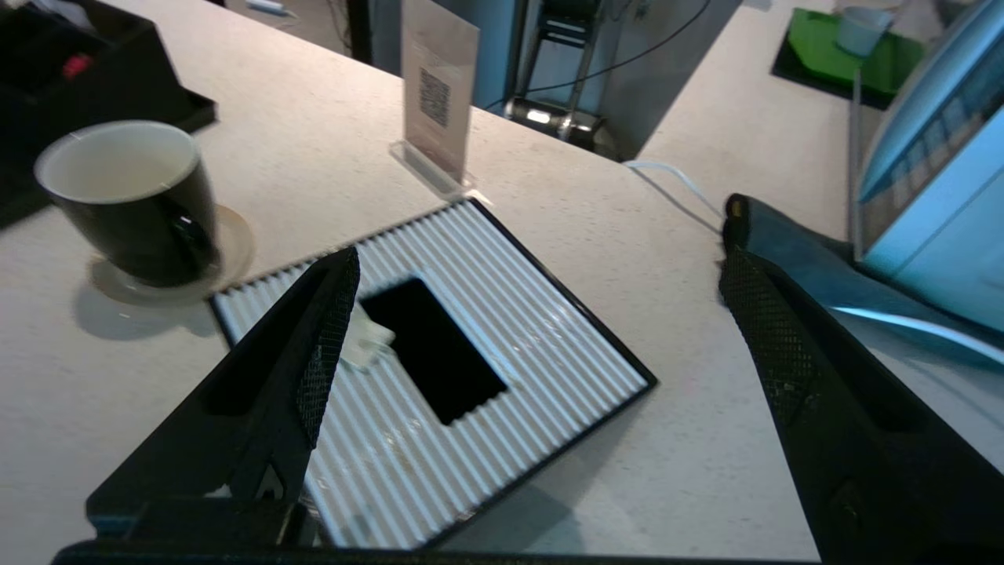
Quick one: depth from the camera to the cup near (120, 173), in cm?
36.4
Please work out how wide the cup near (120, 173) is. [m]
0.093
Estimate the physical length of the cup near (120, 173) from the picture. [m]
0.132
